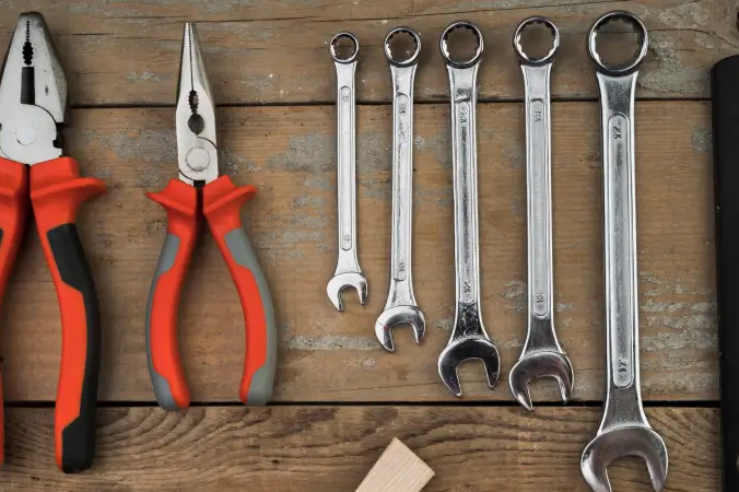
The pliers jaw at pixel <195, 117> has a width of 0.6 inches.
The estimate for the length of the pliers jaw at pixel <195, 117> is 2.8 inches.
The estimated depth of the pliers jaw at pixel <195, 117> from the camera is 16.1 inches.
